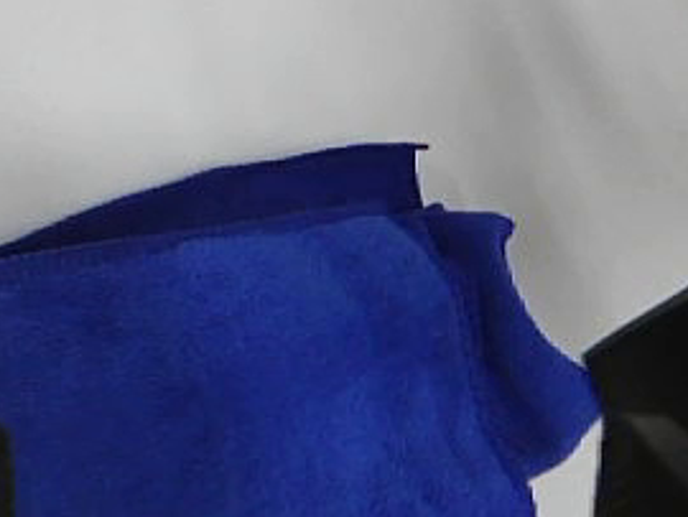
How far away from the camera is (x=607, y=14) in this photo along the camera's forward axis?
0.469 metres

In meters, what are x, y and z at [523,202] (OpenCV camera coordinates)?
(0.061, -0.019, 0.426)

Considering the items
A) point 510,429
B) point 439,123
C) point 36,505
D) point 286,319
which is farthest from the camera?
point 439,123

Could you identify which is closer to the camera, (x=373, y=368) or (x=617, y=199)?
(x=373, y=368)

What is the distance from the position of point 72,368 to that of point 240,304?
0.044m

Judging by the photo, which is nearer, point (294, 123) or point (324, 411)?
point (324, 411)

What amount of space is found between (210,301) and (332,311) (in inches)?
1.46

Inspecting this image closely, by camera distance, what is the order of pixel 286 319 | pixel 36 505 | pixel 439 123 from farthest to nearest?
pixel 439 123, pixel 286 319, pixel 36 505

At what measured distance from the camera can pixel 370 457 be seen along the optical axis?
12.90 inches

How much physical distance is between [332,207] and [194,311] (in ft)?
0.278

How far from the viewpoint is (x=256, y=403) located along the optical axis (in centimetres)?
30.4

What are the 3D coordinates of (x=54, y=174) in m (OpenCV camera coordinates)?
(-0.079, -0.023, 0.341)

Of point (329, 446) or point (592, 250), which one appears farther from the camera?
point (592, 250)

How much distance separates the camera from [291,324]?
31.3cm

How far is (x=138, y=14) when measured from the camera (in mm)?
365

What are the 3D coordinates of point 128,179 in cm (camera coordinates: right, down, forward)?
(-6.1, -2.2, 35.2)

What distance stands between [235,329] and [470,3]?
0.602 ft

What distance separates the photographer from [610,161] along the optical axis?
0.452m

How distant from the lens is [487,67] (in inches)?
17.03

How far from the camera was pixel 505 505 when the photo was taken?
1.147 feet

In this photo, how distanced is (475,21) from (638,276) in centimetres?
10.6

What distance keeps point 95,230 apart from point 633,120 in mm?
217

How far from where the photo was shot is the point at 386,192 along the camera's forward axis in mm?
389
